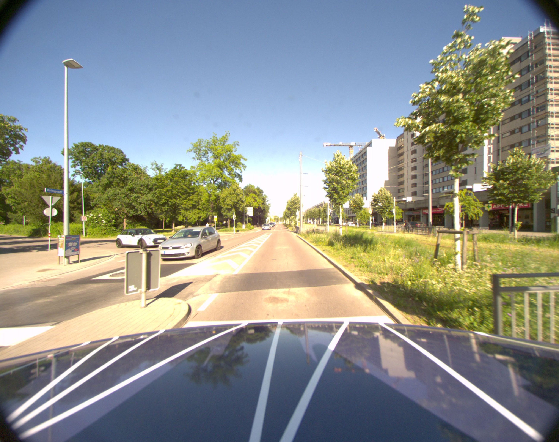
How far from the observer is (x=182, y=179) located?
33.5 m

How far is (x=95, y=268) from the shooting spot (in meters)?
8.36

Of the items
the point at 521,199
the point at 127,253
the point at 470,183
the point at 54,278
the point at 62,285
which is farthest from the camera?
the point at 470,183

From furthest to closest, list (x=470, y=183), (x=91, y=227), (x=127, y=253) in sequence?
(x=470, y=183) > (x=91, y=227) > (x=127, y=253)

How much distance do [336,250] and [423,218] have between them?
51.2 m

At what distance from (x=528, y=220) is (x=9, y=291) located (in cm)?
5683

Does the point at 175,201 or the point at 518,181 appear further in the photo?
the point at 175,201

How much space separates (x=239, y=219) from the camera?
151ft

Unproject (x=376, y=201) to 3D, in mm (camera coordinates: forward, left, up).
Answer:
(30805, -15079, 3423)

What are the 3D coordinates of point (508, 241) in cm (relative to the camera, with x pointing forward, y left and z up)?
(1246, -1448, -116)

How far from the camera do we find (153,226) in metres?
37.8

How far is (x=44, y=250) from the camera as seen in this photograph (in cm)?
1410

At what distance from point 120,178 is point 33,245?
11837 millimetres

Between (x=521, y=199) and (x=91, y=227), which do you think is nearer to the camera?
(x=521, y=199)

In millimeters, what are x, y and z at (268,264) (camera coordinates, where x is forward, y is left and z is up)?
(7709, 459, -1629)

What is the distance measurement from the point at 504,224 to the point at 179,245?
177 ft

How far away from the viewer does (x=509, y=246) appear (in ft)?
37.9

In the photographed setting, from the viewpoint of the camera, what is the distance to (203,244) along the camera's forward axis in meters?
9.56

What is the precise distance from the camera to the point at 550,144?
113ft

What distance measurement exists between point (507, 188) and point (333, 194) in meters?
12.0

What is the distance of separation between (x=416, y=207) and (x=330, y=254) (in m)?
51.1

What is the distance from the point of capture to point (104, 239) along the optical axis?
2426 centimetres

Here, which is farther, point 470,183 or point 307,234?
point 470,183
